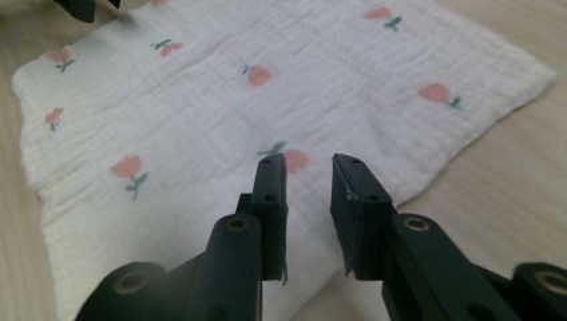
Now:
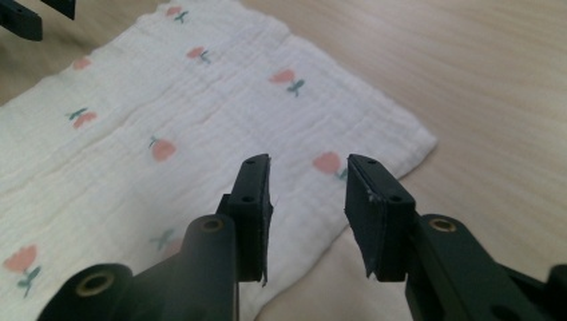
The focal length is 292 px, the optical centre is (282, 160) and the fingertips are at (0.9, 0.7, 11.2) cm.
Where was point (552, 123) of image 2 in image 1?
out of view
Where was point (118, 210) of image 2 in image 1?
[219, 127]
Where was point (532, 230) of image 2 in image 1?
out of view
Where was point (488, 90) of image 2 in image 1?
out of view
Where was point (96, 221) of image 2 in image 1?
[197, 136]
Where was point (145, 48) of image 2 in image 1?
out of view
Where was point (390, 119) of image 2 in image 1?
[501, 54]
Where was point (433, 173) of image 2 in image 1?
[553, 106]
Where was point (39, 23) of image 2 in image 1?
out of view
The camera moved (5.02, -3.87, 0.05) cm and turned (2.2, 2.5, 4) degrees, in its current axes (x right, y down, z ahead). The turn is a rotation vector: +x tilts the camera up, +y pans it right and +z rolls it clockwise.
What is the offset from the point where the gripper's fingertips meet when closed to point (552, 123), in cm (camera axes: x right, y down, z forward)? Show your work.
Match in image 1: out of view, so can't triangulate
Estimated depth ≈ 15.7 cm
Right of the camera ≈ 14.7 cm
Down from the camera ≈ -2.0 cm
From the fingertips = (right, down, depth) - fingertips = (14.7, -2.0, 15.7) - (0.9, 0.7, 11.2) = (13.8, -2.7, 4.5) cm
Is that point where the fingertips would close? no
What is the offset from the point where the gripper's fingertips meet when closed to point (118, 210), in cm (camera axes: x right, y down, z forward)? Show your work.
Match in image 1: (219, 127)
Lens distortion: small
Corrected for the turn = (219, 127) rotated by (-2.2, -2.5, -4) degrees = (204, 143)
Disparity in x = 204 - 118 = 86 px
Pixels from centre = 204 - 282 = -78 px
Depth = (focal length · move right - pixels from centre · move ahead) / disparity = (292 · 5.02 - (-78) · 0.05) / 86 = (1465.84 - (-3.9)) / 86 = 1469.74 / 86 = 17.1 cm
Right of the camera = (x - centre x) · depth / focal length = (118 - 282) · 17.1 / 292 = -9.6 cm
Down from the camera = (y - centre y) · depth / focal length = (210 - 160) · 17.1 / 292 = 2.9 cm
From the fingertips = (right, down, depth) - fingertips = (-9.6, 2.9, 17.1) - (0.9, 0.7, 11.2) = (-10.5, 2.2, 5.9) cm
Is that point where the fingertips would close? no
